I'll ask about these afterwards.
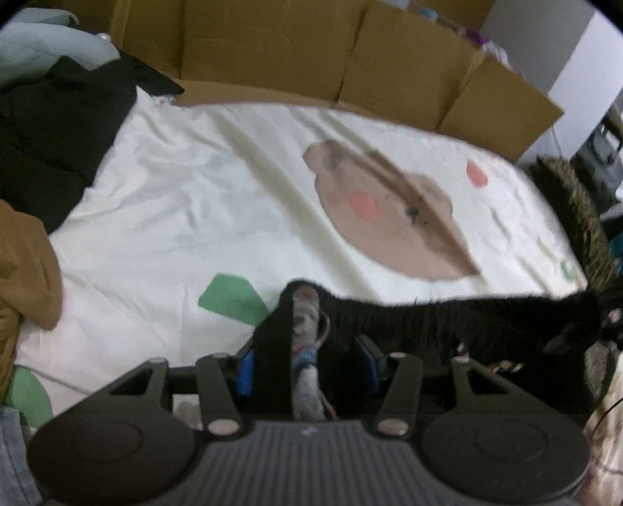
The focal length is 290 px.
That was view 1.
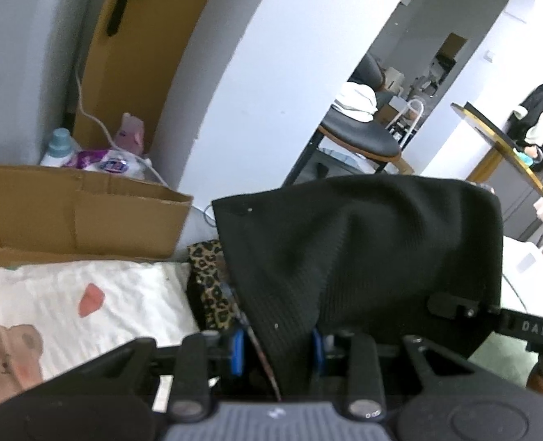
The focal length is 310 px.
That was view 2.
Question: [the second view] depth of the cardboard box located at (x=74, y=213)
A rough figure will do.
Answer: 49 cm.

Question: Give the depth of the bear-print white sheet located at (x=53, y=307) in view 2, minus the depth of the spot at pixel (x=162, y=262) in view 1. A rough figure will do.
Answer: 23 cm.

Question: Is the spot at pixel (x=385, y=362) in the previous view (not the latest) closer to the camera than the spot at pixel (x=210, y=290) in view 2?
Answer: Yes.

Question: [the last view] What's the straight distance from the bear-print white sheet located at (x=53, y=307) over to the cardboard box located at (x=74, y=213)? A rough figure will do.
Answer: 19 cm.

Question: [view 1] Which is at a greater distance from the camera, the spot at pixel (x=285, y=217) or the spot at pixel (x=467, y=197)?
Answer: The spot at pixel (x=467, y=197).

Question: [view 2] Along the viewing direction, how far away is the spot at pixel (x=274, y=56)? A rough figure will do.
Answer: 42 cm.

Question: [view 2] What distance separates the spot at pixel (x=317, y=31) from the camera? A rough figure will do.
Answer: 41 cm.

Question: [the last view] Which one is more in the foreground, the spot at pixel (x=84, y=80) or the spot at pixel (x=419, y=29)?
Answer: The spot at pixel (x=84, y=80).

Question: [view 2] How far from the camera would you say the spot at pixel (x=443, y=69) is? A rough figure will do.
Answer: 278 cm.

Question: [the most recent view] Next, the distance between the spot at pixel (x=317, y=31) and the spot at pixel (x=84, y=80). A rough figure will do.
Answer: 56 cm.

